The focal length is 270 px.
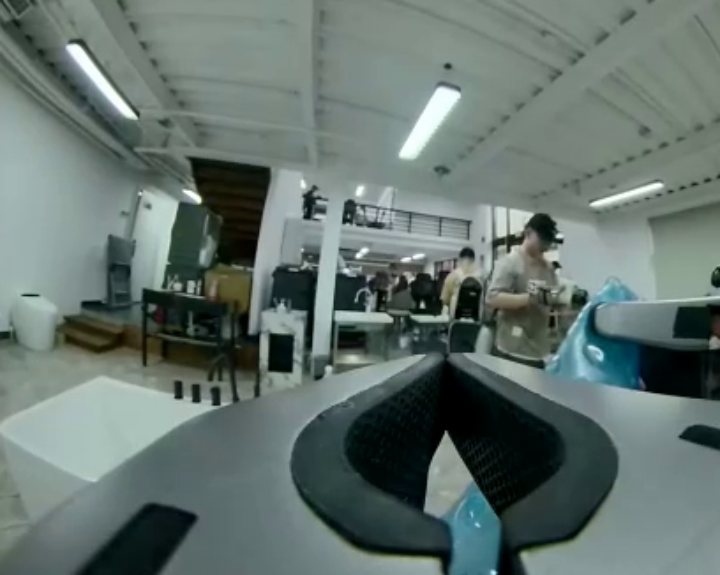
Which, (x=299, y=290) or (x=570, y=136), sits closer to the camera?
(x=570, y=136)

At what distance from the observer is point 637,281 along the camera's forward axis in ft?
10.73

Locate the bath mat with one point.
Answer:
[468, 560]

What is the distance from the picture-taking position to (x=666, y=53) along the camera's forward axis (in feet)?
1.82

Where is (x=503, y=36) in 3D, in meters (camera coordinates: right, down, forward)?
(0.837, -1.610, 1.053)

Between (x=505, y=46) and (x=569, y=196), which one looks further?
(x=569, y=196)

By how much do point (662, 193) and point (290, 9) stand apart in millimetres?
5847

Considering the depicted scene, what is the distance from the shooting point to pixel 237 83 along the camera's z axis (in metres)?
2.05

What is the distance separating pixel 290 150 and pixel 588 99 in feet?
11.62

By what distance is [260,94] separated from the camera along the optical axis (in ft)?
7.21

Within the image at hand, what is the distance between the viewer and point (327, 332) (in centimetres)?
348.8

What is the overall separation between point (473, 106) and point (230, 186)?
3.84 m

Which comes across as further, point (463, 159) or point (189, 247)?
point (189, 247)

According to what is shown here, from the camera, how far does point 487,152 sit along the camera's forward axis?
7.732 ft

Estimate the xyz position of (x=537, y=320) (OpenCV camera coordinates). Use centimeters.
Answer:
(105.2, 24.8, 141.5)

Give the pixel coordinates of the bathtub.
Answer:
(82, 433)

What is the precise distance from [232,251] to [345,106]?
3.54 meters

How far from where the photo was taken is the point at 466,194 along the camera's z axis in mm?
3801

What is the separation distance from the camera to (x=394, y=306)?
431.6 cm
